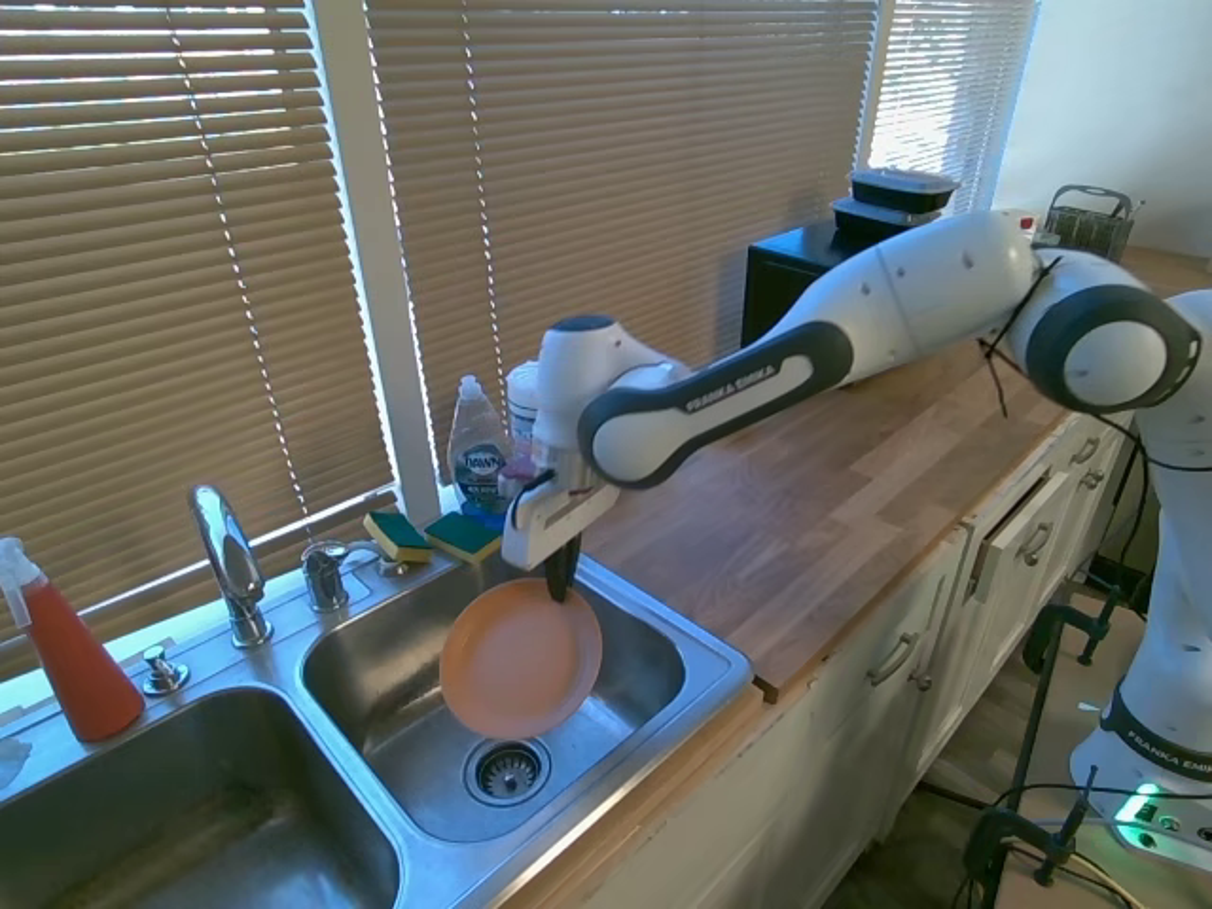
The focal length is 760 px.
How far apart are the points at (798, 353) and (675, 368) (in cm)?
15.3
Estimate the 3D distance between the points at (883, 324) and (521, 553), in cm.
42.4
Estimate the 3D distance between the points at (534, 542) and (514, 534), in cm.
2.4
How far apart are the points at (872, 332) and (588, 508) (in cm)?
38.3
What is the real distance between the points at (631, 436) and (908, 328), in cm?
25.7
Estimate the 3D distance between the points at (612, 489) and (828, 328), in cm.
37.4
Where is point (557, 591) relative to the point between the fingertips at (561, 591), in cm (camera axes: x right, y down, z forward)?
-0.4, -0.2, -0.9
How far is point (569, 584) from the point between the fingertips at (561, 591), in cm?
1.9
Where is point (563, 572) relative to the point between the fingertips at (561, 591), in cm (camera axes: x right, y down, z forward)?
0.4, -2.9, -3.3
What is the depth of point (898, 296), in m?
0.65
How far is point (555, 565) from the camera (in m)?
0.91
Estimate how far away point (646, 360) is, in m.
0.78
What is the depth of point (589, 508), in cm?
89.5
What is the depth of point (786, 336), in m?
0.65
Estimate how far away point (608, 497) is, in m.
0.93
